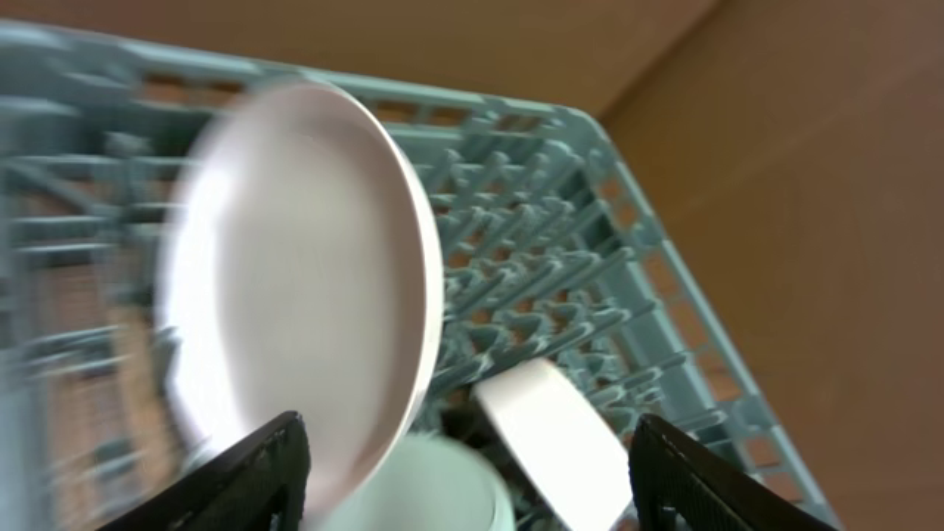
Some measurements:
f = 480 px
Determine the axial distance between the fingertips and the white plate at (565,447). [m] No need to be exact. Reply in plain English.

Moving straight along its axis, the tool tip reaches the level of the white plate at (565,447) after 0.12 m.

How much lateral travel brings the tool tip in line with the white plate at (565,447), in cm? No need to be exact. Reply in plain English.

For the fingers to line up with the white plate at (565,447), the hand should shift 5 cm right.

